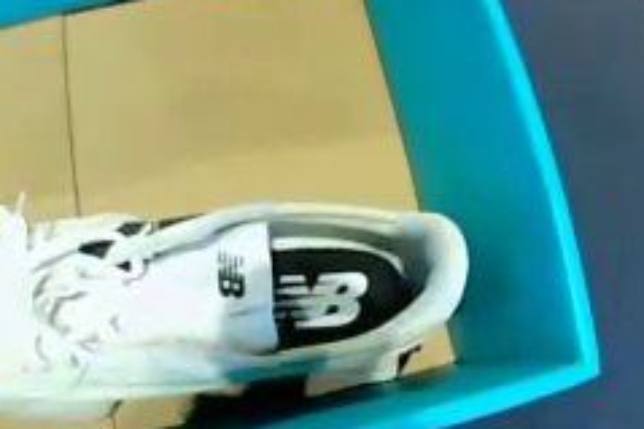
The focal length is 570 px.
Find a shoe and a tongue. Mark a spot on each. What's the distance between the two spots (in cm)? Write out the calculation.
Shoe: at (66, 319), depth: about 23.3 cm
Tongue: at (203, 292), depth: about 22.7 cm
Difference in the image plane: about 6.5 cm
Depth difference = 23.3 - 22.7 = 0.6 cm
Distance = sqrt(difference in the image plane^2 + depth difference^2) = sqrt(6.5^2 + 0.6^2) = 6.5 cm
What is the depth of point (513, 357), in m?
0.273
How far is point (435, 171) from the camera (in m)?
0.323
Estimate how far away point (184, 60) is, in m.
0.342
